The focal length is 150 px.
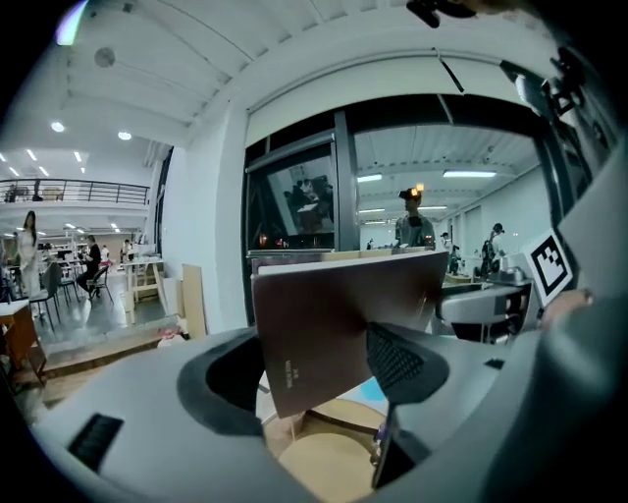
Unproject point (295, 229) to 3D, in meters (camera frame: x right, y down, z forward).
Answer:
(-0.119, -0.170, 1.010)

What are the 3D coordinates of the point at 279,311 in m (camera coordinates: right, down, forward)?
(-0.016, 0.027, 0.065)

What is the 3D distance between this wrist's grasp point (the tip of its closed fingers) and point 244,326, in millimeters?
1403

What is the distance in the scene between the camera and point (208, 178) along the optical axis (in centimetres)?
103.9

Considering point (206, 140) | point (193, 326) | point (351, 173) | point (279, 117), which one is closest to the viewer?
point (351, 173)

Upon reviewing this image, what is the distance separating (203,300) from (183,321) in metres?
0.764

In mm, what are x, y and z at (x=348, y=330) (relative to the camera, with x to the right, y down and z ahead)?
(22, 48, 85)

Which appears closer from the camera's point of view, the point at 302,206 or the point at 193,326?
the point at 302,206

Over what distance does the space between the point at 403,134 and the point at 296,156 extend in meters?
1.989

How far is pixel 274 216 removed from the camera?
109.7cm

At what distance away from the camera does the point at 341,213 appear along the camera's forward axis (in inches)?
31.35

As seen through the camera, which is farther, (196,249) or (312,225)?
(196,249)

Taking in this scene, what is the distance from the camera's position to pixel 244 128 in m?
1.086

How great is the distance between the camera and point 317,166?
0.899m

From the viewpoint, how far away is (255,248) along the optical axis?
120.9cm

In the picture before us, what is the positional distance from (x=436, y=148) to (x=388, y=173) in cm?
108.0

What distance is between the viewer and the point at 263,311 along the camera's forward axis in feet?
0.205

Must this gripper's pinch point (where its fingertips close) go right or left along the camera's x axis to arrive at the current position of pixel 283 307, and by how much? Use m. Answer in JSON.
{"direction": "left", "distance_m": 0.022}

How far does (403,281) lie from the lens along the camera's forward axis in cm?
9.9

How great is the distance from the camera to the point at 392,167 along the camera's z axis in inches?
104.43

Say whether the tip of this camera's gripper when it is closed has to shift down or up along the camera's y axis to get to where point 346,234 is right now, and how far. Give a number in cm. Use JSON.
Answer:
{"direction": "up", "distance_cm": 16.0}

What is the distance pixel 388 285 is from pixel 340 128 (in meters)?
1.059

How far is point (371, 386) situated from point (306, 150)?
1513mm

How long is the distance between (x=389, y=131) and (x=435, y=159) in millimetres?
1342

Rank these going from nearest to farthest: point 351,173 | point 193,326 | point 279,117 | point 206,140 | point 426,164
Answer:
point 351,173
point 279,117
point 206,140
point 193,326
point 426,164

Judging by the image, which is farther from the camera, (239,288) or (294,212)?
(239,288)

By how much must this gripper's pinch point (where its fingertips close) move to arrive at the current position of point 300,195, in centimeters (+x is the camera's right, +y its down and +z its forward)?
(-9.3, -45.3, 86.6)
